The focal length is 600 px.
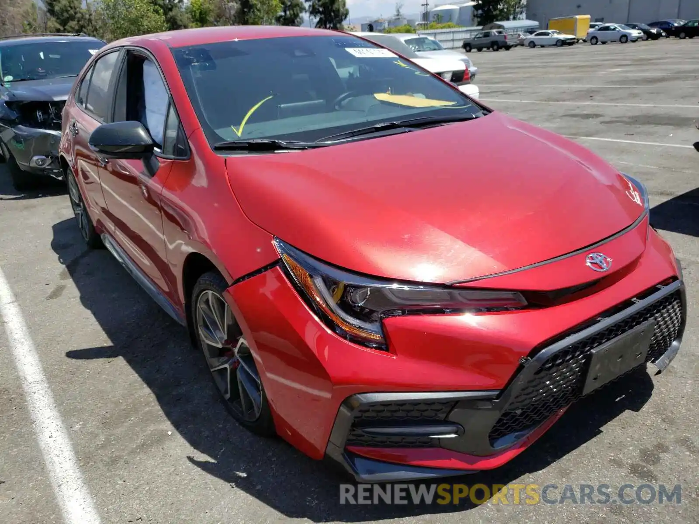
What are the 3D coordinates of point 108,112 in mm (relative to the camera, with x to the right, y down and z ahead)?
(-1541, -960, 3838)

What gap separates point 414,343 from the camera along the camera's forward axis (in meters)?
1.89

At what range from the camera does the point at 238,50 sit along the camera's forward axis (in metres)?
3.24

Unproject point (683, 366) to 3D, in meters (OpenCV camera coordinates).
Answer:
(1.62, 0.51, 2.91)

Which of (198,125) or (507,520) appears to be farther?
(198,125)

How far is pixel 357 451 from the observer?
1989mm

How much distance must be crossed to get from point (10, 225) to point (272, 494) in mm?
5119

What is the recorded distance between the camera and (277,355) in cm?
210

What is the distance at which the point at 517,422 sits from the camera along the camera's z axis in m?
2.06

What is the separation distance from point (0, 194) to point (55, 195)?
828mm

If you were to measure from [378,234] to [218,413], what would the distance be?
1.34 m

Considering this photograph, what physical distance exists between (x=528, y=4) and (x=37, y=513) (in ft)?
262

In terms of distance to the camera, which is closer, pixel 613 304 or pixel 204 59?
pixel 613 304

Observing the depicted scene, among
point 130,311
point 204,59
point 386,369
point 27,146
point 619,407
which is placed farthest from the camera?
point 27,146

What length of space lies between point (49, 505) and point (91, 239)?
311cm

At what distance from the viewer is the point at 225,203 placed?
2.39 m

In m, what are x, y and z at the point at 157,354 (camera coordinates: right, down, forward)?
(-1.09, 0.53, 3.42)

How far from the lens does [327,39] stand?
3635mm

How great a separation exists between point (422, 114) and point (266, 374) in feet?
5.46

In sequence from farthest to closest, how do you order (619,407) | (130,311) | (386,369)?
(130,311) → (619,407) → (386,369)

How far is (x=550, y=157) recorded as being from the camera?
2.66 metres

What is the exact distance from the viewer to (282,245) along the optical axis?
212 centimetres

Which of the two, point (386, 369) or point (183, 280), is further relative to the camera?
point (183, 280)
